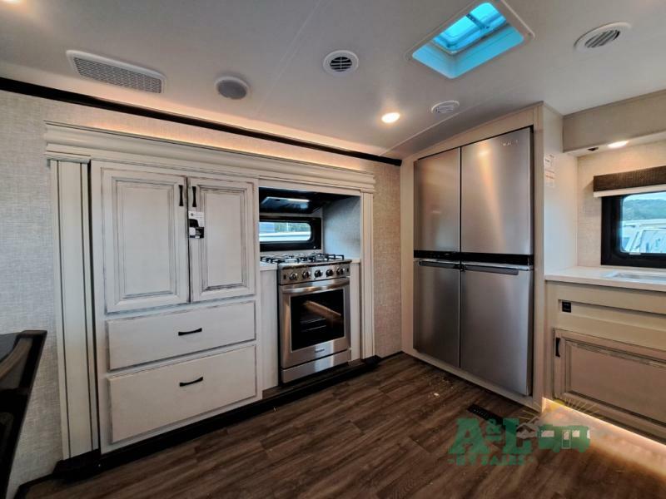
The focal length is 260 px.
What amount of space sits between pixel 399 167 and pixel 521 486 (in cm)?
271

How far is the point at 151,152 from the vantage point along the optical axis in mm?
1607

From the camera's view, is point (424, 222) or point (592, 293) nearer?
point (592, 293)

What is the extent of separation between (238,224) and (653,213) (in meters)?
3.10

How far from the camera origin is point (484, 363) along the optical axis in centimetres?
217

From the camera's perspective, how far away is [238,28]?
116 cm

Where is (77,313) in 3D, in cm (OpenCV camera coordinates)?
(-143, 36, 148)

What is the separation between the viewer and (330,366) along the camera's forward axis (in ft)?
7.88

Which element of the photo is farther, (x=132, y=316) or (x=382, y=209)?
(x=382, y=209)

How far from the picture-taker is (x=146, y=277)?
1.61 meters

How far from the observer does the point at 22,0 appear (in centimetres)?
100

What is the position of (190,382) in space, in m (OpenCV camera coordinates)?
(-0.93, 0.87, 1.73)

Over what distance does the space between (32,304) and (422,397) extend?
2.63m

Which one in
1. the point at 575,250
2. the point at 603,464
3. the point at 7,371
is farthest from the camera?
the point at 575,250

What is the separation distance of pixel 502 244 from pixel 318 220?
177 cm

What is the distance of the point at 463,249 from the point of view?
2.29m

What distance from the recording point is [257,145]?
2.16 metres

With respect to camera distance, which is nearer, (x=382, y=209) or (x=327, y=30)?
(x=327, y=30)

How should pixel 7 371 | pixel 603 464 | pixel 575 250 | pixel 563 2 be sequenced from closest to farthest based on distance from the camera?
pixel 7 371 < pixel 563 2 < pixel 603 464 < pixel 575 250

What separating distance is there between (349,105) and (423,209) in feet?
4.14

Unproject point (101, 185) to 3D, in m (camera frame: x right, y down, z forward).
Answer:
(-1.31, -0.36, 1.49)

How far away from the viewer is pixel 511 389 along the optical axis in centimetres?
202

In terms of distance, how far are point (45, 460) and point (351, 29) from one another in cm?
272
